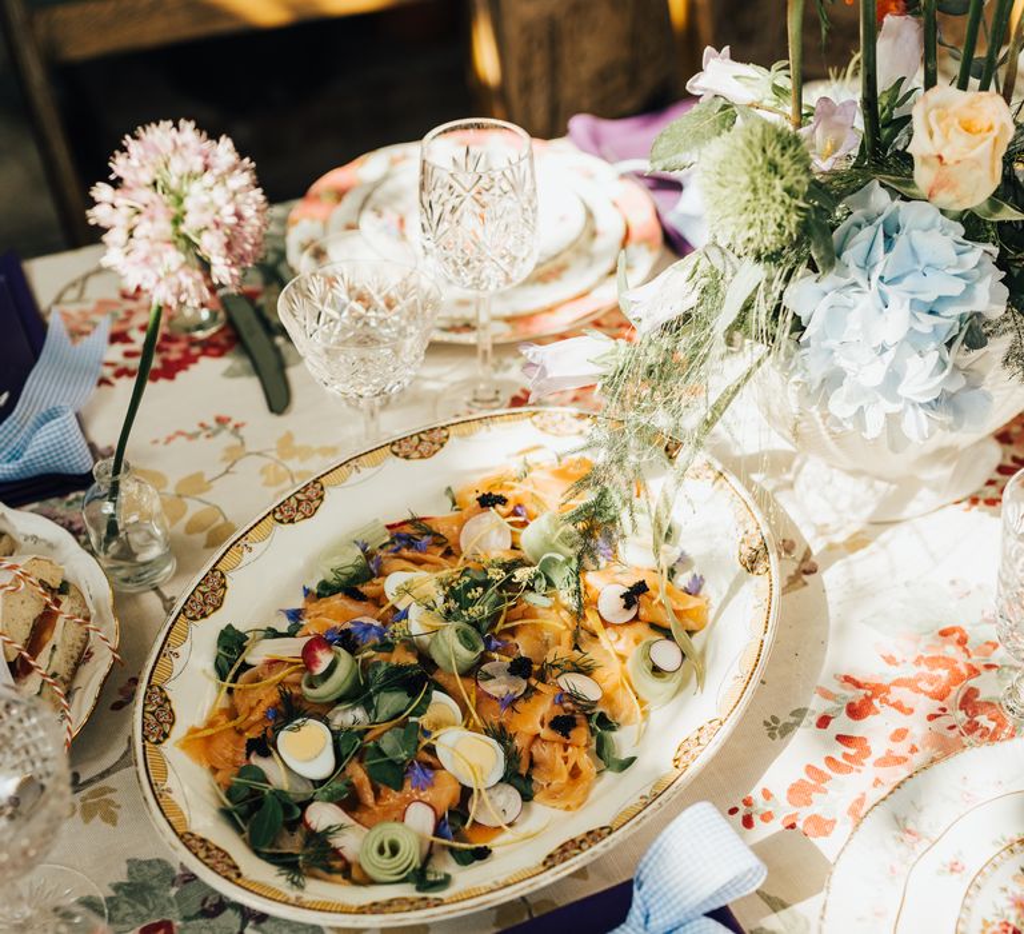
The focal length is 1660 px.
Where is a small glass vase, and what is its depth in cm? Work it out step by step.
Pixel: (128, 529)
Endpoints: (103, 460), (150, 589)
Apparent size = √((150 - 103)² + (589 - 460)²) = 137 px
Physical size ≈ 7.9 cm
Depth = focal length × physical size / apparent size = 1660 × 7.9 / 137 = 95.7 cm
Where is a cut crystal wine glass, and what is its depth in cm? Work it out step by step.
Pixel: (479, 223)
Endpoints: (476, 119), (484, 407)
Apparent size = √((484 - 476)² + (407 - 119)²) = 288 px
Physical size ≈ 17.8 cm
Depth = focal length × physical size / apparent size = 1660 × 17.8 / 288 = 102.6 cm
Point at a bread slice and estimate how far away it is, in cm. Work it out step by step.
Pixel: (58, 645)
Endpoints: (42, 695), (76, 587)
Apparent size = √((76 - 42)² + (695 - 587)²) = 113 px
Physical size ≈ 6.0 cm
Depth = focal length × physical size / apparent size = 1660 × 6.0 / 113 = 88.1 cm
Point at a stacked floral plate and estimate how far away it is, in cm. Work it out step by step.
Pixel: (564, 235)
Endpoints: (292, 211), (658, 254)
Apparent size = √((658 - 292)² + (254 - 211)²) = 369 px
Physical size ≈ 25.5 cm
Depth = focal length × physical size / apparent size = 1660 × 25.5 / 369 = 114.7 cm
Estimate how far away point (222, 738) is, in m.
0.845
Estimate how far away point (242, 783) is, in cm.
82.2
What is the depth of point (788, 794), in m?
0.846
